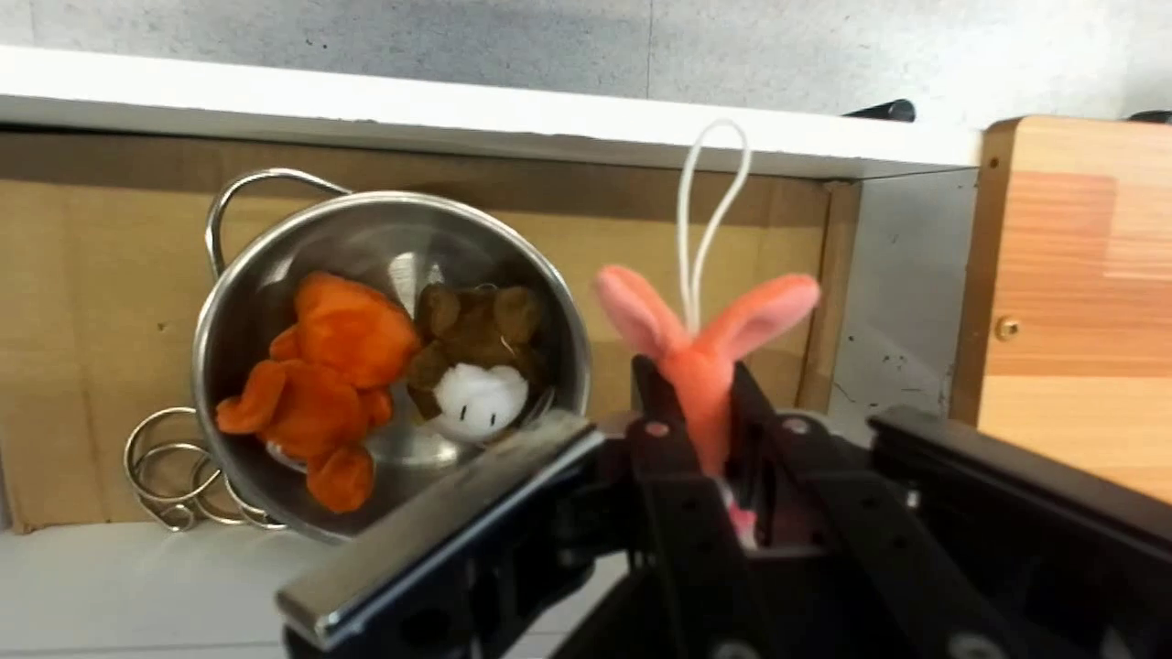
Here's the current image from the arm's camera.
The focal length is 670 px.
The white muzzle has a width of 3.0 centimeters.
Of the metal bowl and the pink plush toy seen at (701, 394), the one sitting further away is the metal bowl.
The vector from the pink plush toy seen at (701, 394) to the white muzzle seen at (481, 397) has a length of 10.6 centimeters.
Taking depth into account, the metal bowl seen at (366, 238) and the orange plush toy seen at (339, 367) are 4.7 centimeters apart.
